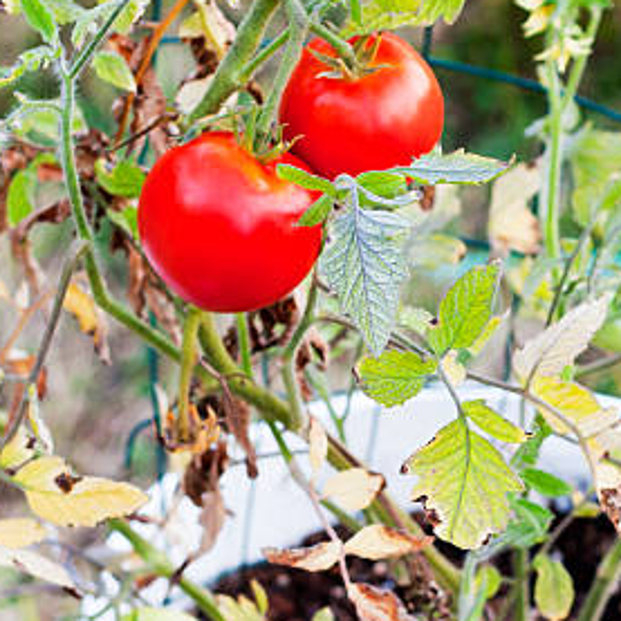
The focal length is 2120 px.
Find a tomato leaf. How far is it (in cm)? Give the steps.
Pixel: (366, 267)
Opposite edges: (357, 196), (377, 355)
Size in pixels = √((377 - 357)² + (355 - 196)²) = 160 px
Real size ≈ 5.0 cm
Distance from the camera = focal length × real size / size in pixels = 2120 × 5.0 / 160 = 66.2 cm
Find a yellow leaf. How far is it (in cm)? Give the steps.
Pixel: (75, 494)
Opposite edges: (12, 478), (142, 505)
Size in pixels = √((142 - 12)² + (505 - 478)²) = 133 px
Real size ≈ 5.1 cm
Distance from the camera = focal length × real size / size in pixels = 2120 × 5.1 / 133 = 81.3 cm
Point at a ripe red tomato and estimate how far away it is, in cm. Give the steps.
Pixel: (225, 225)
Opposite edges: (155, 164), (299, 283)
Size in pixels = √((299 - 155)² + (283 - 164)²) = 187 px
Real size ≈ 6.2 cm
Distance from the camera = focal length × real size / size in pixels = 2120 × 6.2 / 187 = 70.3 cm
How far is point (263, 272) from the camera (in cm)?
70.9
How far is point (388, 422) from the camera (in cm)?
105.0
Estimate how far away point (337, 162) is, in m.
0.723
